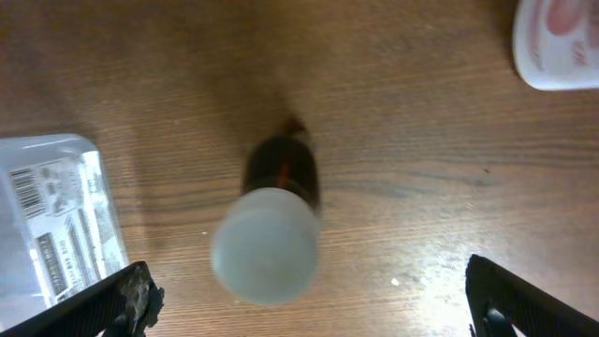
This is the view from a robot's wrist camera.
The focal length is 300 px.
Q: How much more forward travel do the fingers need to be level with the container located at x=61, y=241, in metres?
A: 0.048
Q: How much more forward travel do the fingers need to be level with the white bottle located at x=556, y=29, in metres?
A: 0.081
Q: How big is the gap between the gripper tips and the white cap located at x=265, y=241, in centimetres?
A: 2.1
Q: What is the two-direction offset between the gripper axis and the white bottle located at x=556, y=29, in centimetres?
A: right by 11.8, up by 7.1
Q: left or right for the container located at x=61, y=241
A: left
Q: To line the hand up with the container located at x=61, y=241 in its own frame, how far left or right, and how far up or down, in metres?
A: left by 0.117, down by 0.025
